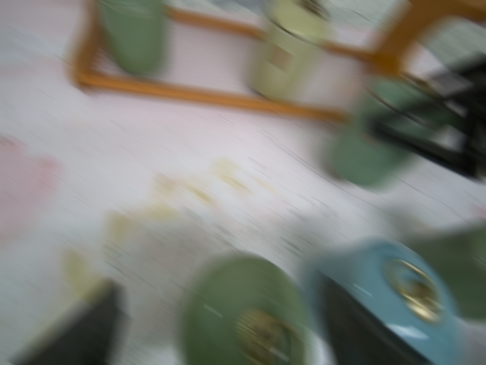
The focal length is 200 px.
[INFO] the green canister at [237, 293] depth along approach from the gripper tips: 1.1 cm.
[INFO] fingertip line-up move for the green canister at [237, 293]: 0.8 cm right, 1.6 cm down.
